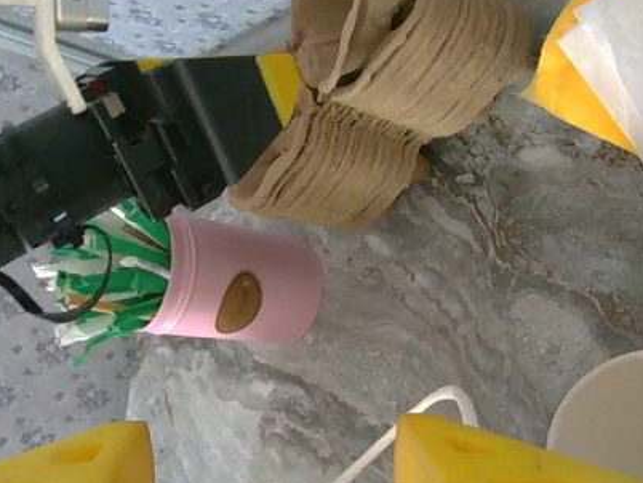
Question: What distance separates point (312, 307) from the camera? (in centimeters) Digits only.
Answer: 57.5

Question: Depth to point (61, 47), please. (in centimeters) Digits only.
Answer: 82.0

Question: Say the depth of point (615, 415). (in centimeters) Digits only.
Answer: 24.4

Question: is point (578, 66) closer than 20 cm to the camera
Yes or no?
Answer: no

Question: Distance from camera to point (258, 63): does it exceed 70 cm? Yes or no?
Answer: no

